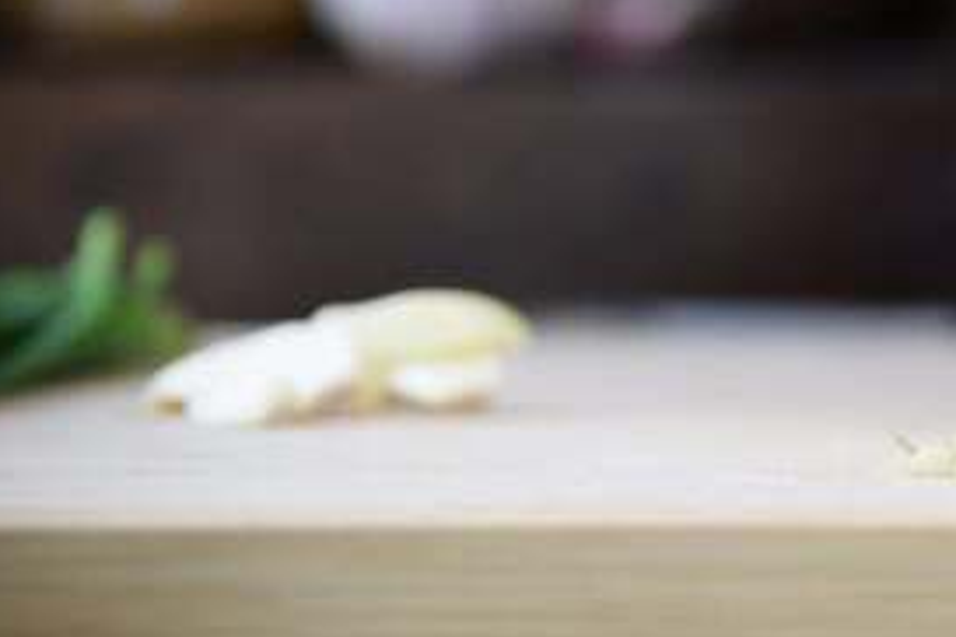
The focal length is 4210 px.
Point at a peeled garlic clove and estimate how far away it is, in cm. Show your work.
Location: (428, 327)
Endpoints: (316, 320), (530, 327)
Apparent size = √((530 - 316)² + (327 - 320)²) = 214 px
Real size ≈ 3.1 cm
Depth = focal length · real size / apparent size = 4210 · 3.1 / 214 = 61.0 cm
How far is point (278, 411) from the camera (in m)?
0.572
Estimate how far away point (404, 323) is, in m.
0.603
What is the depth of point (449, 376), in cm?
59.5
